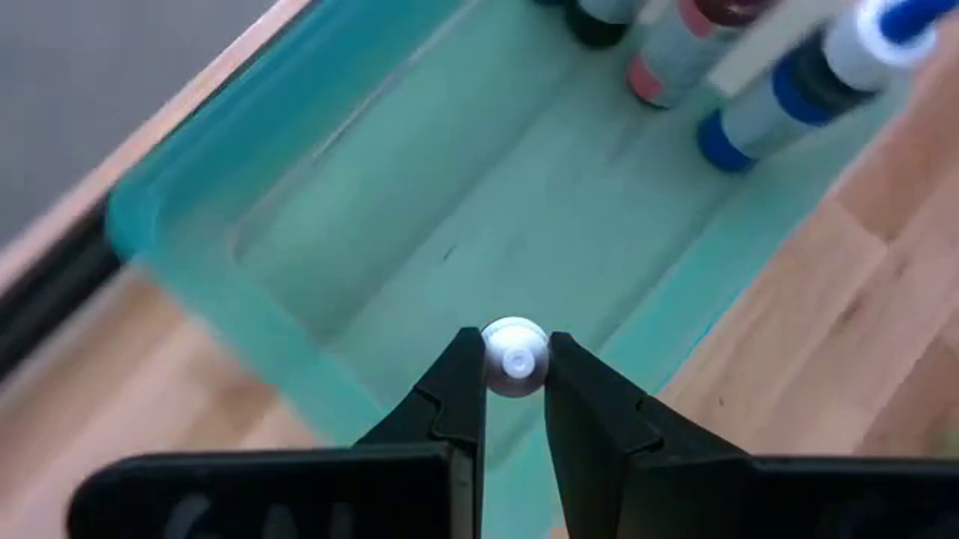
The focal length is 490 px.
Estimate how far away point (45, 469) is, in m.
0.209
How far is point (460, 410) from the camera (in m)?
0.070
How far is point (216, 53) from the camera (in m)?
0.238
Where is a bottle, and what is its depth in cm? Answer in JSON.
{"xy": [871, 47], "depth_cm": 15.3}
